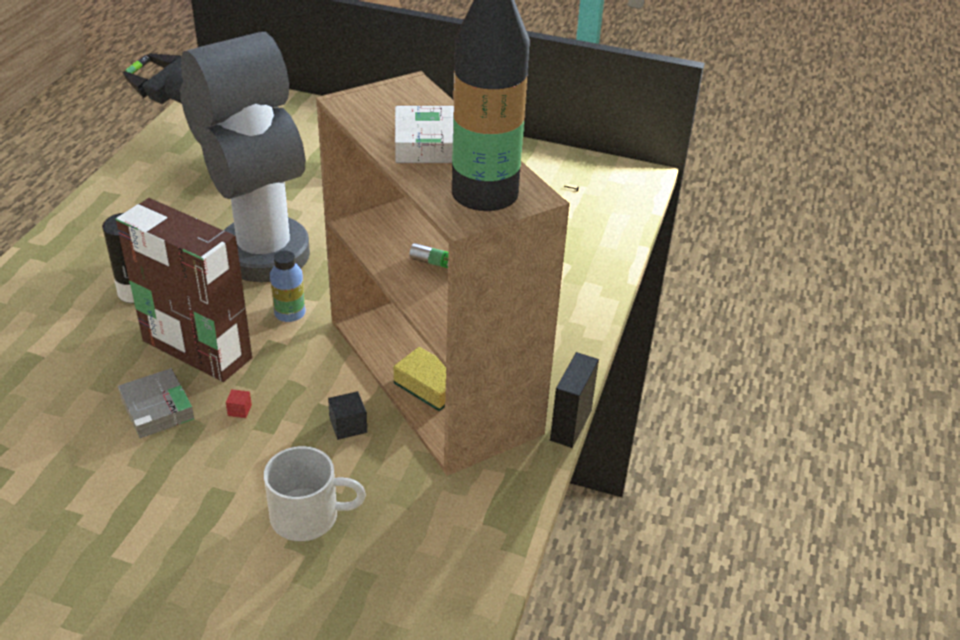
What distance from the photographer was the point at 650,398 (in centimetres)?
282.5

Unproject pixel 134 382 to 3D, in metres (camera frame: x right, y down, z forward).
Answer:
(-0.467, 0.084, 1.471)

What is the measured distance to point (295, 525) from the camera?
1.293m

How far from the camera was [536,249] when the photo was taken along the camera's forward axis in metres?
1.232

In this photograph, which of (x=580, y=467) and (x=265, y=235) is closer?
(x=265, y=235)

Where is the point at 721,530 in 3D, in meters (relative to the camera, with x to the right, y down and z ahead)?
(0.556, 0.485, 2.504)

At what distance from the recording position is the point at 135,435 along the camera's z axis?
1.432 meters

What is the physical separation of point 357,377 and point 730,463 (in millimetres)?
1404

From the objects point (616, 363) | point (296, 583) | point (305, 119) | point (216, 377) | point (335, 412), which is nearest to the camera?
point (296, 583)

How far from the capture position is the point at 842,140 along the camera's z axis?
3846 millimetres

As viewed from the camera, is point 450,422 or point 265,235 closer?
point 450,422

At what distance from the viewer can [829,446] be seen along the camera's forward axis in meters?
2.718

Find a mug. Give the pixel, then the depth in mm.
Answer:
(300, 481), 1360 mm

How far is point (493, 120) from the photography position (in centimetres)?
112.5

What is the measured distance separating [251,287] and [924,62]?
3.532m

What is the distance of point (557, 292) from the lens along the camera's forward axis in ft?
4.258

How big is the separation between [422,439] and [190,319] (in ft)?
1.160

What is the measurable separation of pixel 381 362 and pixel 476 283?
1.219ft

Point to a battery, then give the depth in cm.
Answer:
(429, 255), 140.7 cm
